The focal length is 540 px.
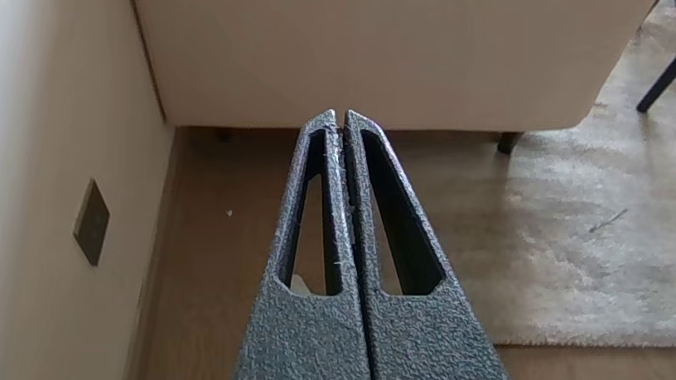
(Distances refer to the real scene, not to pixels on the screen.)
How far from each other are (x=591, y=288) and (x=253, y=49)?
77.9cm

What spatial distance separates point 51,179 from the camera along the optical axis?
55.6 cm

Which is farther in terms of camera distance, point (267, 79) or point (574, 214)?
point (574, 214)

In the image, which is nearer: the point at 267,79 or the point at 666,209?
the point at 267,79

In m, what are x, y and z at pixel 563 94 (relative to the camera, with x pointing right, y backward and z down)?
(0.419, -1.042, -0.179)

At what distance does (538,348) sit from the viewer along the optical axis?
1.019m

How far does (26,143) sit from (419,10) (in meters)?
0.614

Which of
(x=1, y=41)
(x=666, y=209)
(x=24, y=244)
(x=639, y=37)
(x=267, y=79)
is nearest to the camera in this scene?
(x=1, y=41)

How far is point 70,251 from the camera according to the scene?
610 millimetres

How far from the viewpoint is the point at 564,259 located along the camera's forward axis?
1.121 m

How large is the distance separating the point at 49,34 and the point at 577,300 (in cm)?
99.3

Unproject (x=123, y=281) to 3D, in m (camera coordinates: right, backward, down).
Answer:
(-0.334, -0.820, 0.141)

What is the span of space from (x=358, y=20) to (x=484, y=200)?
51.4 centimetres

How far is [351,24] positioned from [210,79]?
0.274 meters

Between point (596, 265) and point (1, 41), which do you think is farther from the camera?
point (596, 265)

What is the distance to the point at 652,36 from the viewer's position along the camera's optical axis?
1.567 meters

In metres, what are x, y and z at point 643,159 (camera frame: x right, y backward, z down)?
(0.693, -1.293, -0.072)

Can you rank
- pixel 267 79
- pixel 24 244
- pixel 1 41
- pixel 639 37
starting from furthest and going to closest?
pixel 639 37, pixel 267 79, pixel 24 244, pixel 1 41

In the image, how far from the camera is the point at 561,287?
3.554 feet

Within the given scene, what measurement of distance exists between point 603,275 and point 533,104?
36.1cm

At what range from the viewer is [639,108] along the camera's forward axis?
1388mm

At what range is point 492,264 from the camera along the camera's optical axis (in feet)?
3.607

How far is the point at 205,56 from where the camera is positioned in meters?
0.915
